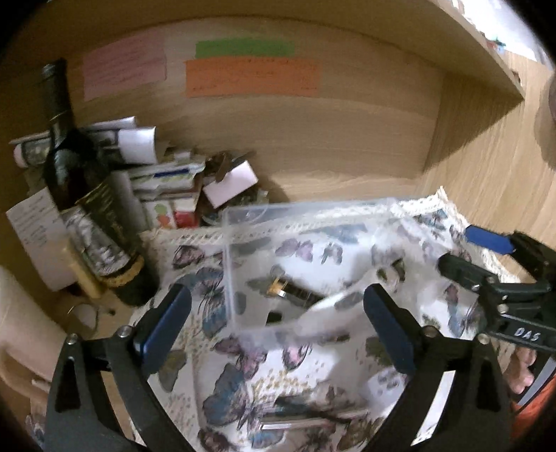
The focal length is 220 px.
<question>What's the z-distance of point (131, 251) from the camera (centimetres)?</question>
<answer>Approx. 19.3 centimetres.</answer>
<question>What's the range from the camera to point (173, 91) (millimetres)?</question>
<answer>Approx. 244 millimetres.</answer>
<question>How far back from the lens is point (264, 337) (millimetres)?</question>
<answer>Approx. 162 millimetres.</answer>
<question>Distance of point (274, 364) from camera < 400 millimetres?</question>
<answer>Yep.</answer>
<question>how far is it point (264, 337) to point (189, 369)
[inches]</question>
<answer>Approx. 3.7 inches.</answer>
